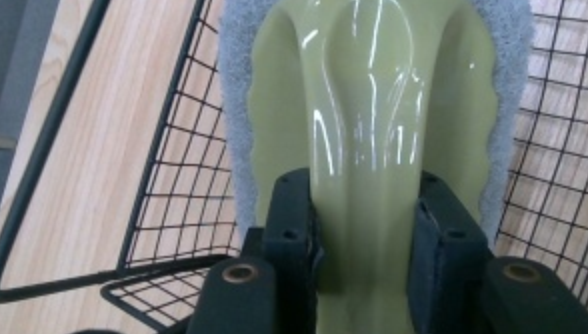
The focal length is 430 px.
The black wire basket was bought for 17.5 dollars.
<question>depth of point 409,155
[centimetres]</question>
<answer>Somewhere near 8.6 centimetres.</answer>
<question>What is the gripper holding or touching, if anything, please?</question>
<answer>The gripper is holding the glossy green handle of a scrubber with a greyish-blue pad.</answer>
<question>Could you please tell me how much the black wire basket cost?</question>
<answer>The black wire basket cost 17.5 dollars.</answer>
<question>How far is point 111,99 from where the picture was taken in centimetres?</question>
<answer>27.6 centimetres.</answer>
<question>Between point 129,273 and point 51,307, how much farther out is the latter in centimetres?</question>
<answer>12.3 centimetres behind.</answer>
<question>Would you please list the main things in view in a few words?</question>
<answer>Green scrubber, black wire basket, wooden surface, gripper fingers</answer>
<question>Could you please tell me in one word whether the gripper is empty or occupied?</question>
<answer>Occupied</answer>
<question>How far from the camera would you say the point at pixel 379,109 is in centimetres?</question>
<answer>Around 8.6 centimetres.</answer>
